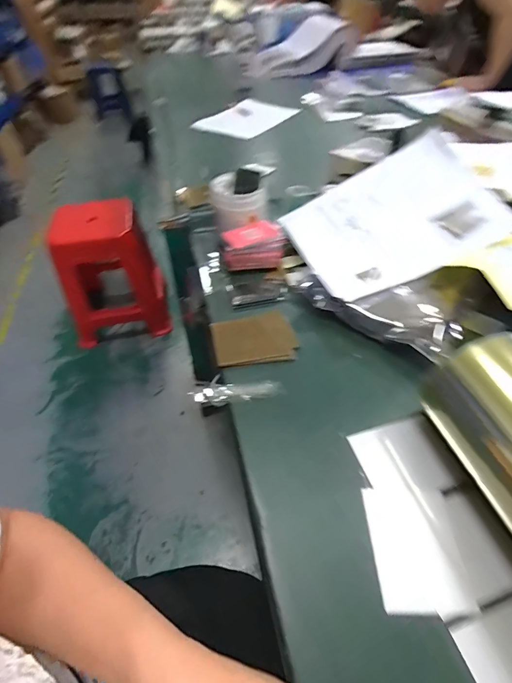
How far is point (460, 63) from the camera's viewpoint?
1.576 meters

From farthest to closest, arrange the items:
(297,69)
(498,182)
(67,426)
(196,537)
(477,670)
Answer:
(297,69), (67,426), (196,537), (498,182), (477,670)

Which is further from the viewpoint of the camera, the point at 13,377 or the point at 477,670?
the point at 13,377

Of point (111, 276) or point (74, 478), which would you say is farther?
point (111, 276)

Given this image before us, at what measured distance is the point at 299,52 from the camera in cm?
135.3

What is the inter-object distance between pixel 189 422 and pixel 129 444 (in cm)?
21.0

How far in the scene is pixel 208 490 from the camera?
105.1 cm

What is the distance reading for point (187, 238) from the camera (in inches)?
27.37

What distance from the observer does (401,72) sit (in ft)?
4.374

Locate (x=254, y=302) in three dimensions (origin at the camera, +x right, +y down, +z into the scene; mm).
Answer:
(-2, -62, 539)

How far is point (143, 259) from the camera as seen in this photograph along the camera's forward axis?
1.676m

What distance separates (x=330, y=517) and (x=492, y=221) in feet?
1.594

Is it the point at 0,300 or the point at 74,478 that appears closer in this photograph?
the point at 74,478

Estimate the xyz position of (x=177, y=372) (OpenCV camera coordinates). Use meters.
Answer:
(-0.304, 0.121, 1.317)

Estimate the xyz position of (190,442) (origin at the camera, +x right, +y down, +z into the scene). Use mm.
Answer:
(-221, 341, 1149)

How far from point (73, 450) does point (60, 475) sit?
0.083m

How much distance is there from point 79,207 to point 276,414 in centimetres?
121.4

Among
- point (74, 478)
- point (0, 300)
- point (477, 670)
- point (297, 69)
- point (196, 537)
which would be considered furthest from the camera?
point (0, 300)

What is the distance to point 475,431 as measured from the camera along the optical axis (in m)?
0.371

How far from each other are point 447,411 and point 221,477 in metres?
0.836

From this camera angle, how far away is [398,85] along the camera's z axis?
135.8 centimetres

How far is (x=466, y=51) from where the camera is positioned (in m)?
1.525

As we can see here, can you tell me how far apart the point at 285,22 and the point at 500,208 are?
2321 millimetres
